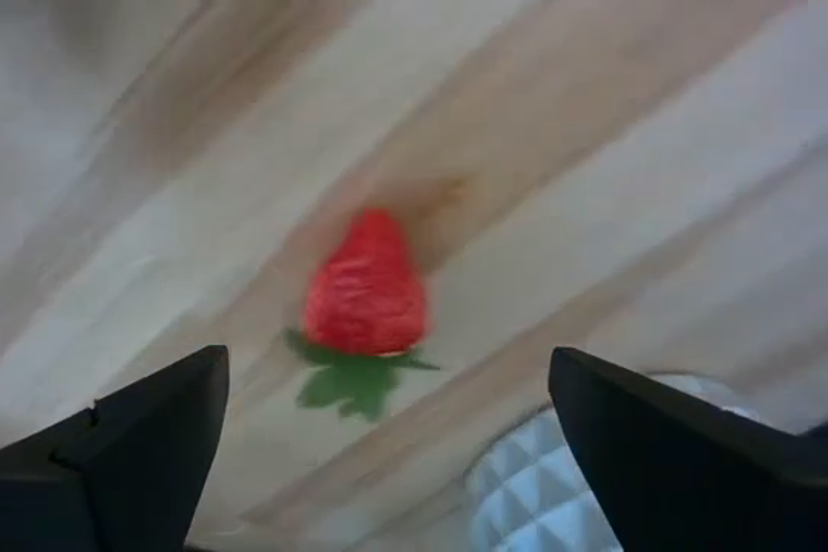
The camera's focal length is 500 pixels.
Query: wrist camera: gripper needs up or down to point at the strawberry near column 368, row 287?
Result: up
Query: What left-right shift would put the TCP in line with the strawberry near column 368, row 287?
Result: left: 0.005 m
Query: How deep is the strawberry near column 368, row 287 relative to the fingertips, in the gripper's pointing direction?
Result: 0.009 m
